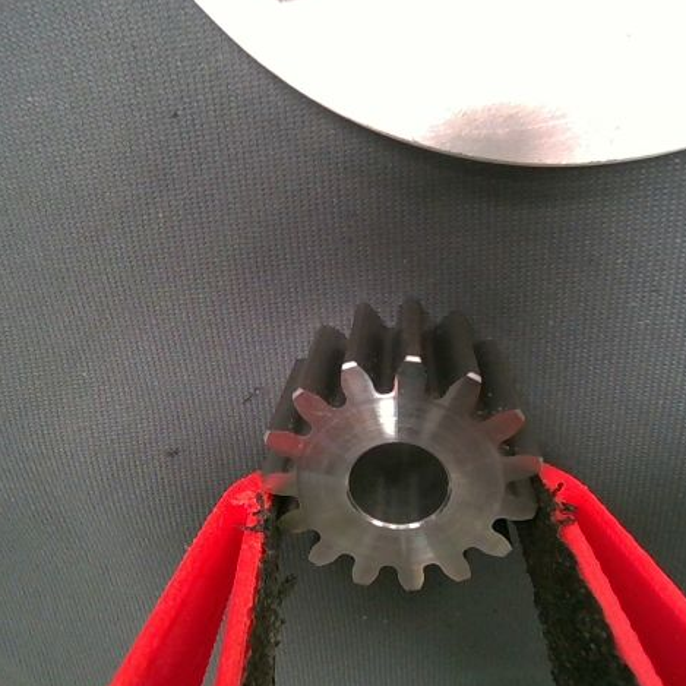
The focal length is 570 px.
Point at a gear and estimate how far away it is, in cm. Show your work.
Location: (401, 479)
Opposite edges: (349, 334), (440, 567)
Size in pixels = sqrt((440 - 349)^2 + (567 - 334)^2) = 250 px
Physical size ≈ 3.8 cm
Depth = focal length * physical size / size in pixels = 570 * 3.8 / 250 = 8.7 cm
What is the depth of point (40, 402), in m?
0.113
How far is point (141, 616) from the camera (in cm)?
13.4
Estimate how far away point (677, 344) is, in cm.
9.6
